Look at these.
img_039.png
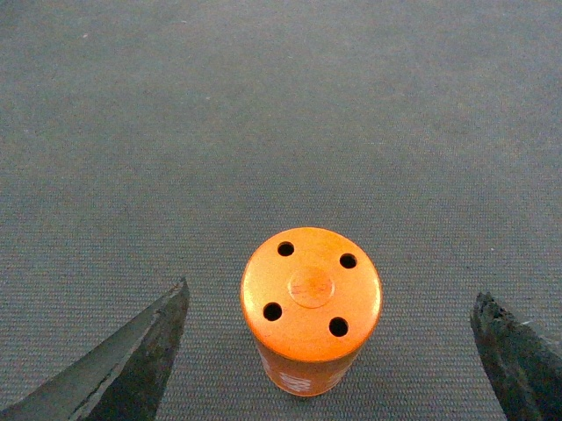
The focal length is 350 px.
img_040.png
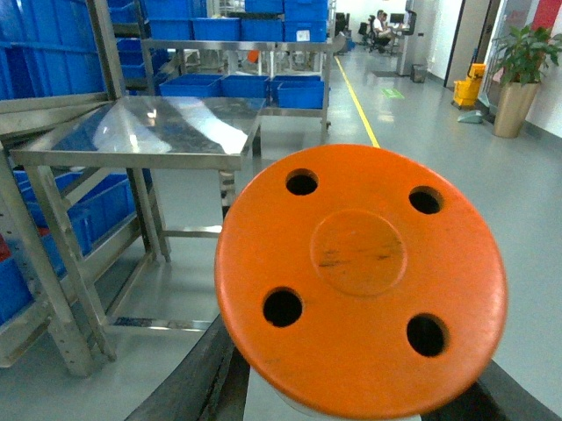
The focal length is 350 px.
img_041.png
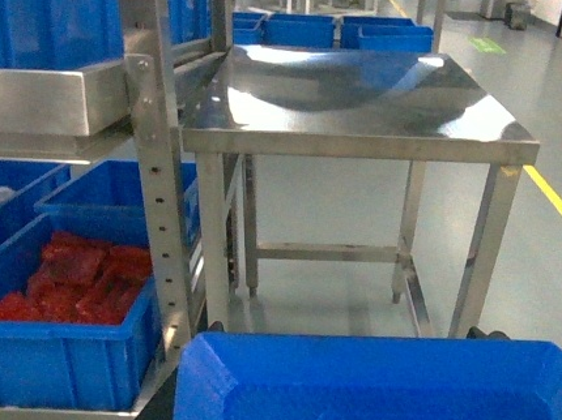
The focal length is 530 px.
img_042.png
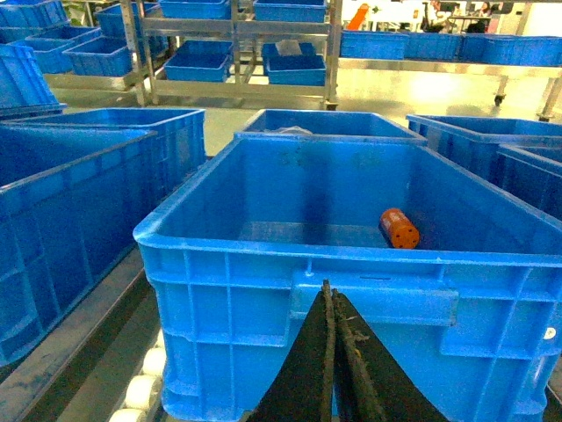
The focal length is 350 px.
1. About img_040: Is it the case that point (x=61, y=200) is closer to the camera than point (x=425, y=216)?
Nope.
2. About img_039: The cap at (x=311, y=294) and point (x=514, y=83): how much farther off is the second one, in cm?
Roughly 21.9 cm farther from the camera.
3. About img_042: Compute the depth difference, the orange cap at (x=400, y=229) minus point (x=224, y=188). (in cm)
Something like 9.7 cm.
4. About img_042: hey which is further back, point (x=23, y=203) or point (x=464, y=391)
point (x=23, y=203)
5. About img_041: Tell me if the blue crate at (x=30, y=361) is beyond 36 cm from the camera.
Yep.
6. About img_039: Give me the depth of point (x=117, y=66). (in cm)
Estimated at 34.5 cm.
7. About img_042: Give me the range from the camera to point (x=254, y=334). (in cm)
Close to 25.3 cm.
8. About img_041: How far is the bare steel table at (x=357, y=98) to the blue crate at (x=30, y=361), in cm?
72.5 cm
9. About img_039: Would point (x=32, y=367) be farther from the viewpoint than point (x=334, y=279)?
Yep.
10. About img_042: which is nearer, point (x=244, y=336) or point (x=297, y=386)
The nearer one is point (x=297, y=386).
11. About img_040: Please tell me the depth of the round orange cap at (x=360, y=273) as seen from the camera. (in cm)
Looks like 7.7 cm.
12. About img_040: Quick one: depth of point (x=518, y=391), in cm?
About 7.4 cm.
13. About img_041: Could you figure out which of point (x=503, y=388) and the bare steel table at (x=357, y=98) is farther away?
The bare steel table at (x=357, y=98) is the more distant one.
